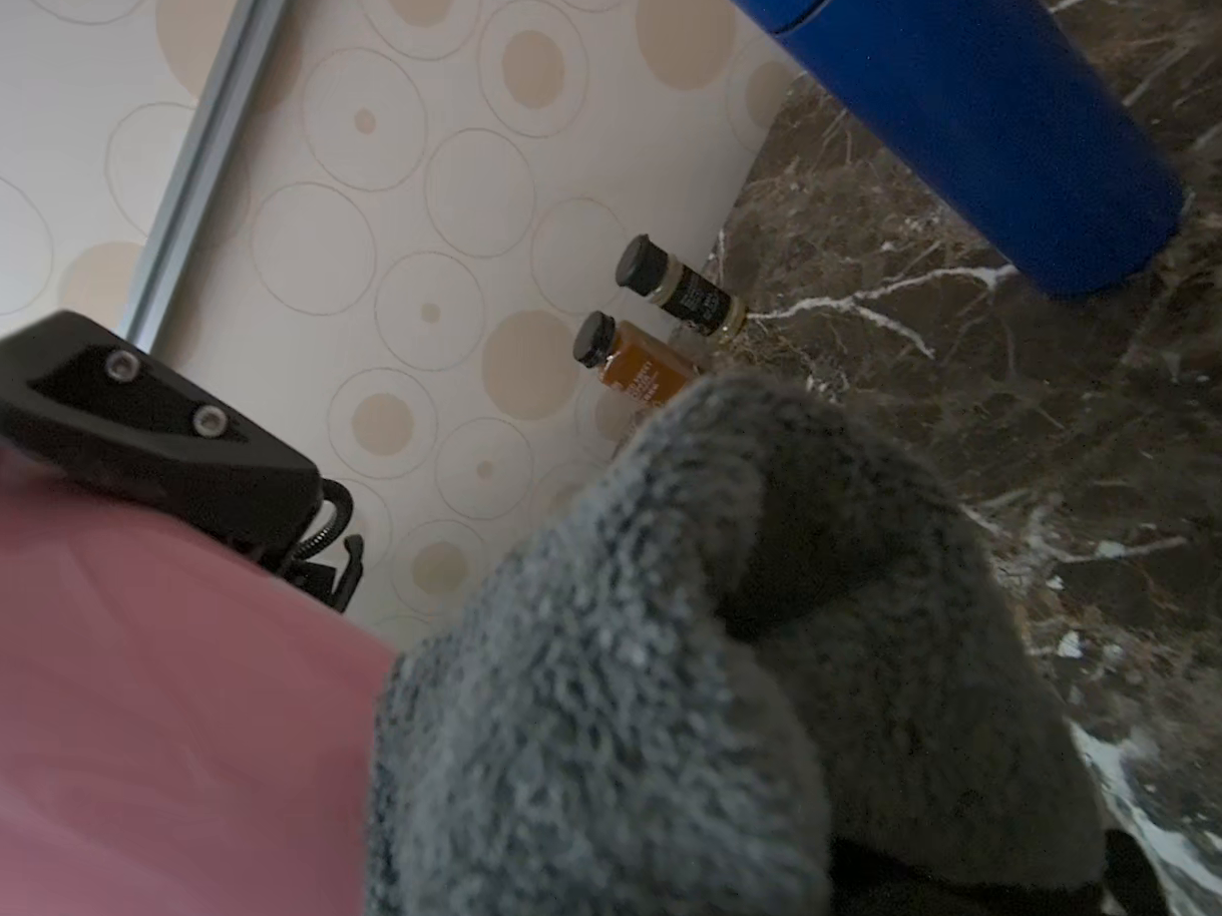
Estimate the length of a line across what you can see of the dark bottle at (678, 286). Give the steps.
Physical size ~ 11.4 cm
Opposite edges: (623, 254), (743, 324)
Apparent size = sqrt((743 - 623)**2 + (324 - 254)**2) = 139 px
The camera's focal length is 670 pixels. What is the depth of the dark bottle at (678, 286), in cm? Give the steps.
Distance = focal length * physical size / apparent size = 670 * 11.4 / 139 = 54.9 cm
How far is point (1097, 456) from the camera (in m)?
0.28
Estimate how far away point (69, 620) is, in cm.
9.4
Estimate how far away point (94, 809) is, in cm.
8.8
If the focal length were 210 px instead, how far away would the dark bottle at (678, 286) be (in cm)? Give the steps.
Distance = focal length * physical size / apparent size = 210 * 11.4 / 139 = 17.2 cm
